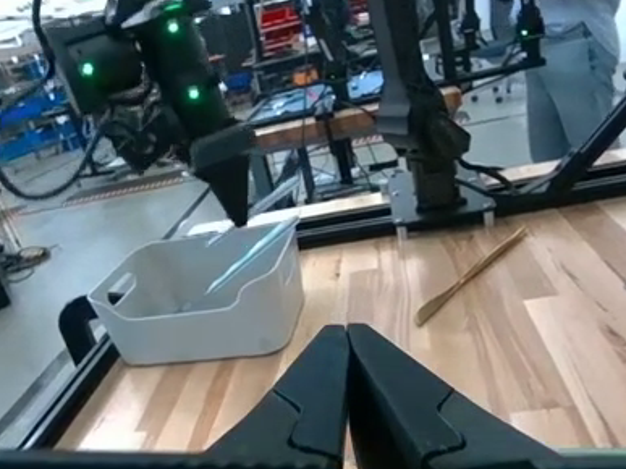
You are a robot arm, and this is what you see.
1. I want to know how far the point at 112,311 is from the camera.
49.5 centimeters
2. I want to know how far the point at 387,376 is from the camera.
7.9 centimeters
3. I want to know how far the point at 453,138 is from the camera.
63.4 centimeters
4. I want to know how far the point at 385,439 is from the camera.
7.2 centimeters
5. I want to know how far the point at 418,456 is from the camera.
6.0 centimeters
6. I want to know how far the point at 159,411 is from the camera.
44.3 centimeters
